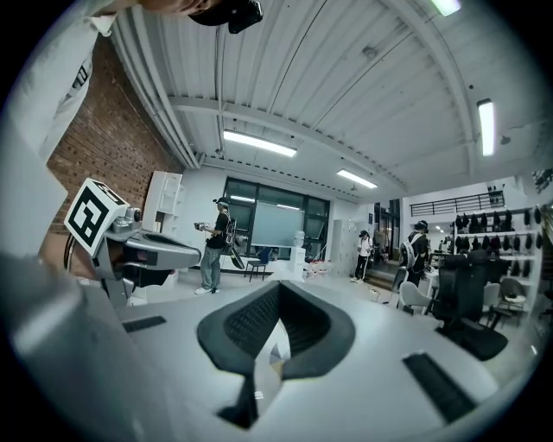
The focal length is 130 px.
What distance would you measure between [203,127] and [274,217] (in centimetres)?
287.3

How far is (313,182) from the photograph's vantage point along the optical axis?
3.97 m

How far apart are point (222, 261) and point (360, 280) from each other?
3.83 m

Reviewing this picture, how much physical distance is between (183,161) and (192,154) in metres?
0.51

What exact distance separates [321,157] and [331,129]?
839mm

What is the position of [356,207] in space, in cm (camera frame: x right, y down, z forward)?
(294.6, -38.9, 463.8)

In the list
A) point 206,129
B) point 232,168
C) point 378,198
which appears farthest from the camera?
point 378,198

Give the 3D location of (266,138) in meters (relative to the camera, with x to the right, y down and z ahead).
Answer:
(-0.261, -1.471, 2.192)

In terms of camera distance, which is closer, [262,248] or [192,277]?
[192,277]

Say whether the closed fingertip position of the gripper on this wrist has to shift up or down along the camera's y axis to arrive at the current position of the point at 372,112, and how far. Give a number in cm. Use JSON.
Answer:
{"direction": "up", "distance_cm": 145.6}

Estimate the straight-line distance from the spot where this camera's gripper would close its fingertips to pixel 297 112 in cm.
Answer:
213.0

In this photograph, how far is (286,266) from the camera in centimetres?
357.6

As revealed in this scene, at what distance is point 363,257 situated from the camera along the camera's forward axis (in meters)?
3.29

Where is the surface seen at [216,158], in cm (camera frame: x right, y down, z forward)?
(-168.7, -156.1, 304.9)

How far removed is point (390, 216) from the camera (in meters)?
4.97

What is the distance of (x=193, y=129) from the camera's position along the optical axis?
1.92 meters

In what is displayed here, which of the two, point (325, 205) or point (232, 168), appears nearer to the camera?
point (232, 168)

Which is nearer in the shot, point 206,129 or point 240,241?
point 206,129

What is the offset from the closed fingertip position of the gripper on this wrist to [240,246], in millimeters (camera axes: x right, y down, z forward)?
(-1125, 767, 3443)

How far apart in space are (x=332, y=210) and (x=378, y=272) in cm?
250.9

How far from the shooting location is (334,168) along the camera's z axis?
9.680 feet

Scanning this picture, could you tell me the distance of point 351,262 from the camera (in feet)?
12.60

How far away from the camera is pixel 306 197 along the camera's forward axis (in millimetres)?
4302

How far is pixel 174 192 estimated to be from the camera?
1.74m

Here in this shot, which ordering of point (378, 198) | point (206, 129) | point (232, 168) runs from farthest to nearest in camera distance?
1. point (378, 198)
2. point (232, 168)
3. point (206, 129)

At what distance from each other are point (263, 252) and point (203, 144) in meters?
2.91

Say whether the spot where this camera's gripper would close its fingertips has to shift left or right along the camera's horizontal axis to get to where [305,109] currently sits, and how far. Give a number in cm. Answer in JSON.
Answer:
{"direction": "right", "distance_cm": 34.6}
